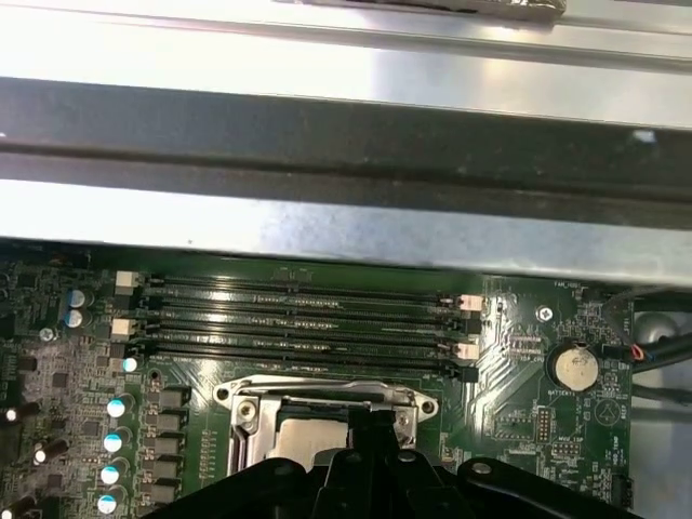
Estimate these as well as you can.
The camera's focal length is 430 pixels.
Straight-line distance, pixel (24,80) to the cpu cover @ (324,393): 16.7 centimeters.
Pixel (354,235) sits 5.1 centimeters from the camera.
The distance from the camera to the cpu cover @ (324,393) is 19.3 centimeters.
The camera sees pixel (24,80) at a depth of 5.0 centimeters.
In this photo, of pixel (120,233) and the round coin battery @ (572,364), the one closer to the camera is pixel (120,233).
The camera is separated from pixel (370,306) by 19.7 centimeters.
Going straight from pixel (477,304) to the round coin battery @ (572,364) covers 5.6 centimeters.
